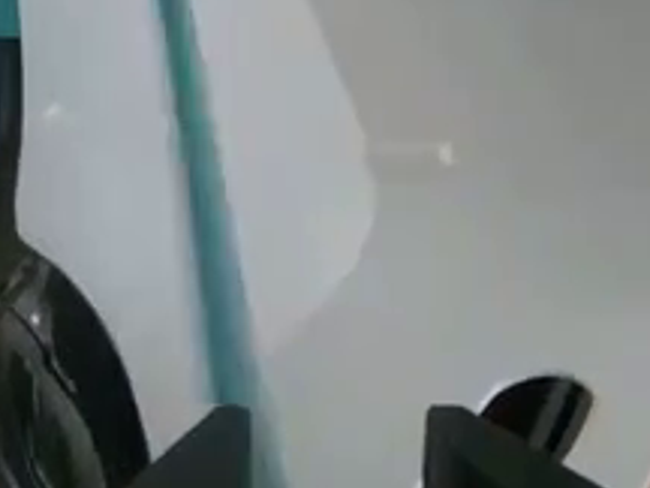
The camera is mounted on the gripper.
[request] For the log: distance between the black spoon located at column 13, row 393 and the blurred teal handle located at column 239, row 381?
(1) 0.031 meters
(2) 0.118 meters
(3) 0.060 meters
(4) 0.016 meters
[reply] (3)
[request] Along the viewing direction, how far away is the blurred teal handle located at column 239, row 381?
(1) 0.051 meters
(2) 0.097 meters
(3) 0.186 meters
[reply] (3)
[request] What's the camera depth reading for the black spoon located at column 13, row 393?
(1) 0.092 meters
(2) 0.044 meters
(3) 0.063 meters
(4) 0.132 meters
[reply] (4)
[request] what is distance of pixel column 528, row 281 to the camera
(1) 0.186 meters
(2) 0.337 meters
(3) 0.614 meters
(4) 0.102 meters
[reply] (1)
